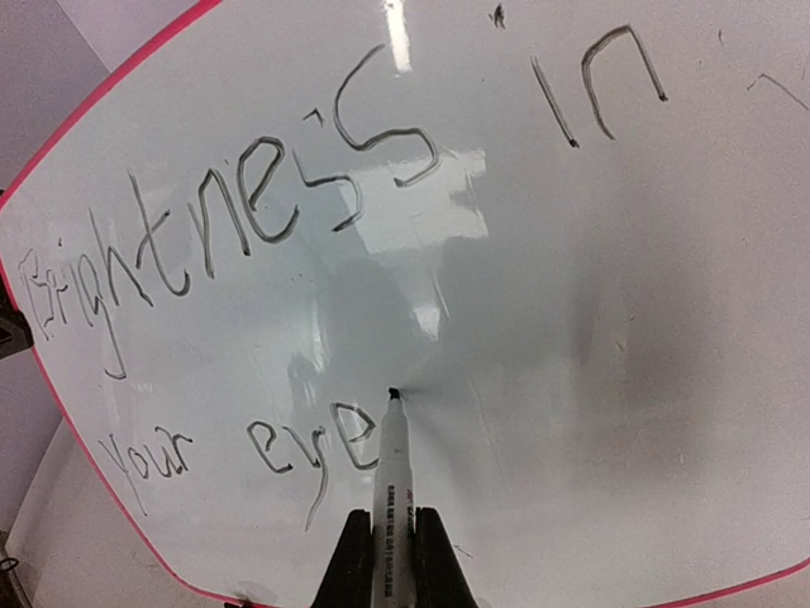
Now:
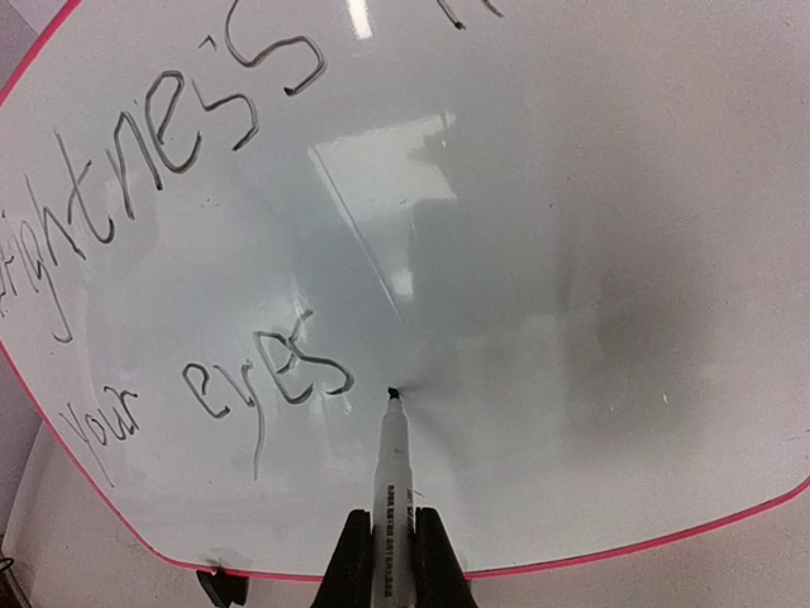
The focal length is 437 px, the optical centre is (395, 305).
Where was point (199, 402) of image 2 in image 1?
[260, 456]
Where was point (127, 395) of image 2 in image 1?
[180, 439]
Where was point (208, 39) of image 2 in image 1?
[314, 113]
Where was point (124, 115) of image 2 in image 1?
[212, 173]
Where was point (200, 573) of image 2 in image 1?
[227, 604]
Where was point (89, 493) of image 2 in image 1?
[107, 507]
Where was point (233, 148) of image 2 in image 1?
[333, 229]
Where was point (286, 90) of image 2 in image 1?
[396, 181]
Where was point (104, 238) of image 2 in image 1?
[177, 291]
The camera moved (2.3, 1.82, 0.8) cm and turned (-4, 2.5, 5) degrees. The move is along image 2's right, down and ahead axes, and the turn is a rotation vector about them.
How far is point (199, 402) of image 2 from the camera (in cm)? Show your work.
Same point in image 1: (260, 456)
Lens distortion: too large to triangulate
Depth ≈ 17.4 cm
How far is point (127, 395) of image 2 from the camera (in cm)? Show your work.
Same point in image 1: (180, 439)
Lens distortion: too large to triangulate
Depth ≈ 18.5 cm
